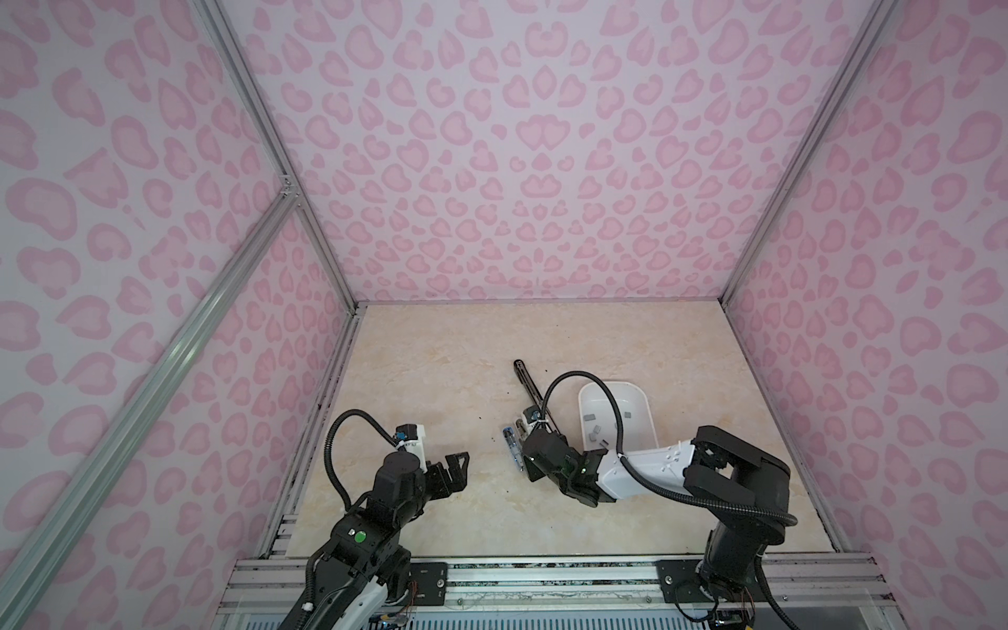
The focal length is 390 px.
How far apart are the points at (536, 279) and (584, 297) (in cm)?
17.4
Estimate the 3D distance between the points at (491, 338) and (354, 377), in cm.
38.9
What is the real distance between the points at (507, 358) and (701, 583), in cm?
65.5
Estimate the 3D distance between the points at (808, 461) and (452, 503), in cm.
84.8
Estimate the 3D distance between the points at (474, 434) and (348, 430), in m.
0.309
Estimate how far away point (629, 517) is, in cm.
82.9
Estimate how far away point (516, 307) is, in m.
1.223
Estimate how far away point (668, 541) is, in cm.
80.6
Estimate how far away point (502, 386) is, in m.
1.041
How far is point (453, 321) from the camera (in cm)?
119.8
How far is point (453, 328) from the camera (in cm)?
117.7
